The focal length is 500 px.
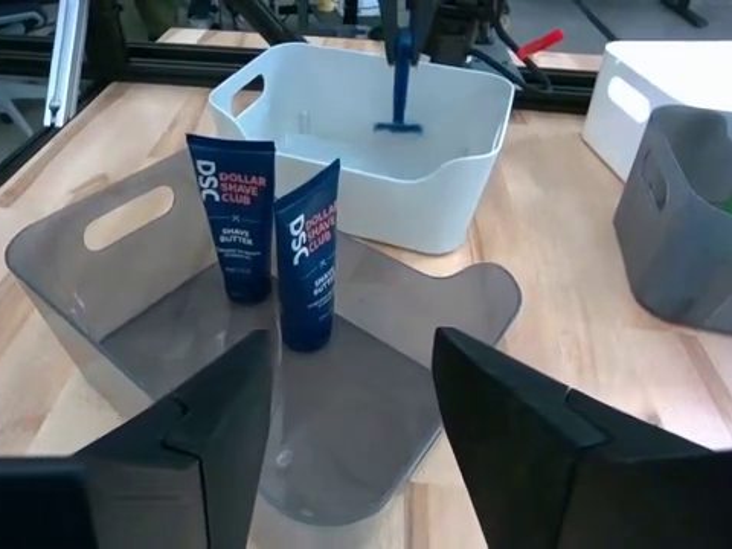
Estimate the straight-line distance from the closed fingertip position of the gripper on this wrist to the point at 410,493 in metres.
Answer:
0.14

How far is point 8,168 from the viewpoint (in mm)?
381

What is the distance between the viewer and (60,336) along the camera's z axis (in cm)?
21.1

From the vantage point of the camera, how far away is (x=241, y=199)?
0.25m

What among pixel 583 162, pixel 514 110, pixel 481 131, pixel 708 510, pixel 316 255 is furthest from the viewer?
pixel 514 110

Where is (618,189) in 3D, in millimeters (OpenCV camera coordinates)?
(207, -70, 431)

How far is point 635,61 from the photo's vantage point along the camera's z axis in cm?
42.2

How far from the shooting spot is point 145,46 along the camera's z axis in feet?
1.77

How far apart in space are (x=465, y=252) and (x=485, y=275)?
13.2 centimetres

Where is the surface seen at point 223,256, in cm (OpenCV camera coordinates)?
(-8.0, -1.0, 27.2)

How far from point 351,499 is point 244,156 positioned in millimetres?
166

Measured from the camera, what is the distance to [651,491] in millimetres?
54

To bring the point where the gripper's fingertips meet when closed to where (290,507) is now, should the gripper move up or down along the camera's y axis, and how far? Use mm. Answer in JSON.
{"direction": "down", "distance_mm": 83}

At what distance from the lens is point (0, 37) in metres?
0.54

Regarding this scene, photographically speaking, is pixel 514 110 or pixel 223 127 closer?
pixel 223 127

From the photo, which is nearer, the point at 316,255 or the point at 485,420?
the point at 485,420

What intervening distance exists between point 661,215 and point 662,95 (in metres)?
0.13

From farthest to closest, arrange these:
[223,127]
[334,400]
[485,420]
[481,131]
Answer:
[481,131]
[223,127]
[334,400]
[485,420]

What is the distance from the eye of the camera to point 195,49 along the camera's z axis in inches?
21.48

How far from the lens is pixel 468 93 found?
0.39 metres

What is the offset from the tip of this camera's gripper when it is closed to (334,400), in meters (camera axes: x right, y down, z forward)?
(-0.016, 0.047, 0.145)

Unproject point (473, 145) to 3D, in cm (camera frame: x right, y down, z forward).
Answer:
(8.5, -10.3, 40.7)

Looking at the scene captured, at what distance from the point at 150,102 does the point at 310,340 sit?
0.36m

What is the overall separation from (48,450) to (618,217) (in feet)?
1.30

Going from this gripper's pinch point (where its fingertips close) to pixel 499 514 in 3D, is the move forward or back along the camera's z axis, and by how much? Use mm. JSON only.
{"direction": "back", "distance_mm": 23}

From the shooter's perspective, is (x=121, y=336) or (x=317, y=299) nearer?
(x=317, y=299)

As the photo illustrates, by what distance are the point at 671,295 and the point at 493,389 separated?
0.28 metres
